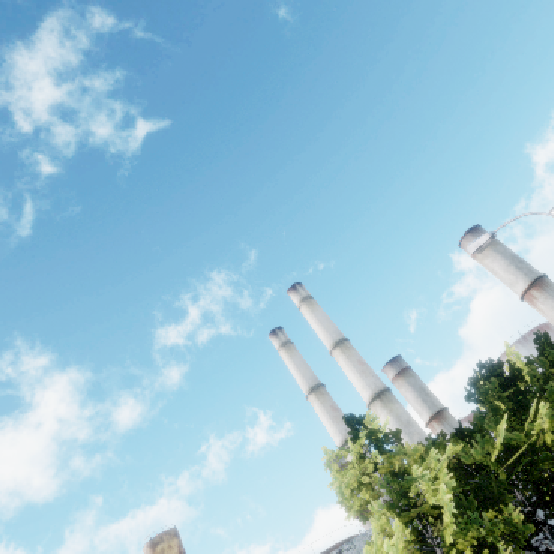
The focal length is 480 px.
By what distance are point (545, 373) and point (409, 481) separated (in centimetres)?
1045

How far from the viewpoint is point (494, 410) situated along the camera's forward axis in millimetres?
18995

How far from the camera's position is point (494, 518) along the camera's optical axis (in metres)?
16.3

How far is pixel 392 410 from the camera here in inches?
1720

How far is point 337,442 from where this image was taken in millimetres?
49659

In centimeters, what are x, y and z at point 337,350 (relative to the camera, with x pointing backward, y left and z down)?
(-4808, -597, 664)

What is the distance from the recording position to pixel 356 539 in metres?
22.0

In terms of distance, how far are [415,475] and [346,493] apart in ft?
8.76

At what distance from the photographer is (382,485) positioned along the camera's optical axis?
15.7 meters

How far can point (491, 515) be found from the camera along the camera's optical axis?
1588cm

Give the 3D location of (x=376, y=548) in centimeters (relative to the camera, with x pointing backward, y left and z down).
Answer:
(-1541, -296, 779)

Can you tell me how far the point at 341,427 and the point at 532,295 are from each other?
156ft

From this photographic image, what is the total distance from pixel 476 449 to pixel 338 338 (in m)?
31.6

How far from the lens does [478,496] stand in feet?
54.5

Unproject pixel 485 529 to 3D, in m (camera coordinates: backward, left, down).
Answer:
(-15.37, -6.21, 7.25)

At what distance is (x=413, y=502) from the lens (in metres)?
15.9

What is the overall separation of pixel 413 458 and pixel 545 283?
241 feet
